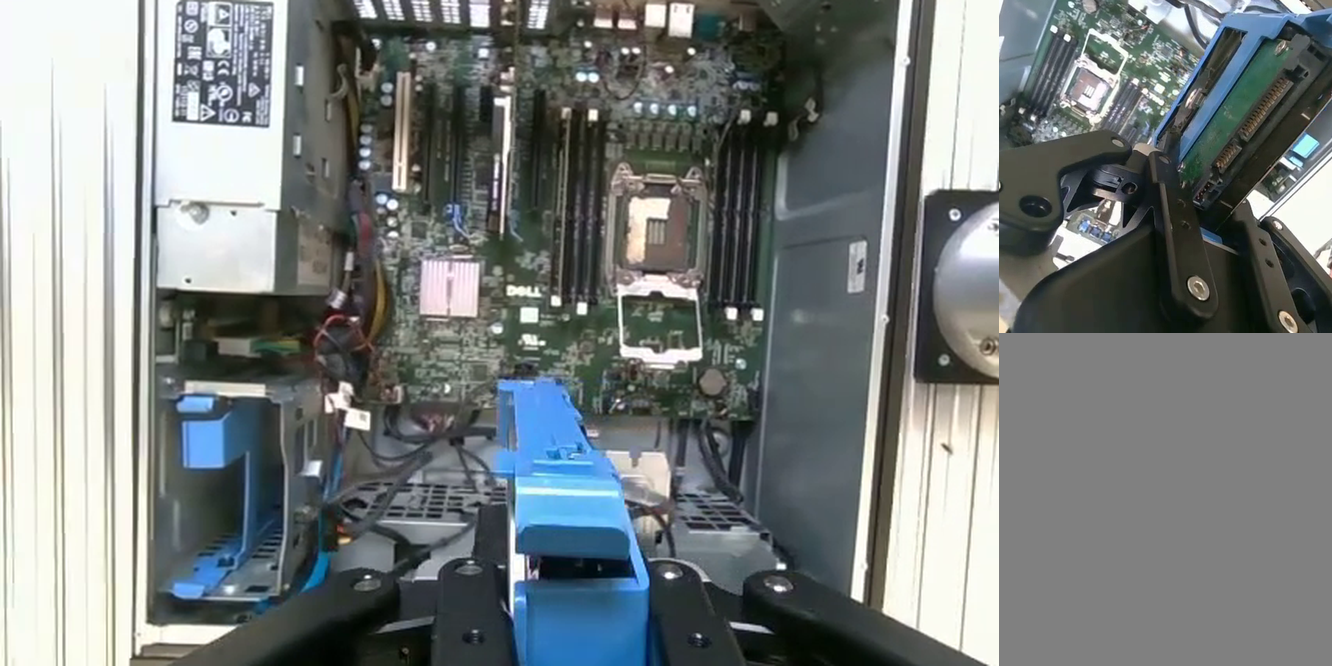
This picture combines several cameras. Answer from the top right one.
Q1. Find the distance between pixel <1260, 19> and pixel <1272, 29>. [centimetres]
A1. ~1.9 cm

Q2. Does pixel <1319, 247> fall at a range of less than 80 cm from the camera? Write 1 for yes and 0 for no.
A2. 1

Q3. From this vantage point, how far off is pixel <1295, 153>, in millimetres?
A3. ~348 mm

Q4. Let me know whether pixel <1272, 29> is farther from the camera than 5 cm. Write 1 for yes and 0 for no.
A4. 1

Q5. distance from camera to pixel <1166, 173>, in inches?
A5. ~4.2 in

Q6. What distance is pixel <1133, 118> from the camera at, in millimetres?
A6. ~491 mm

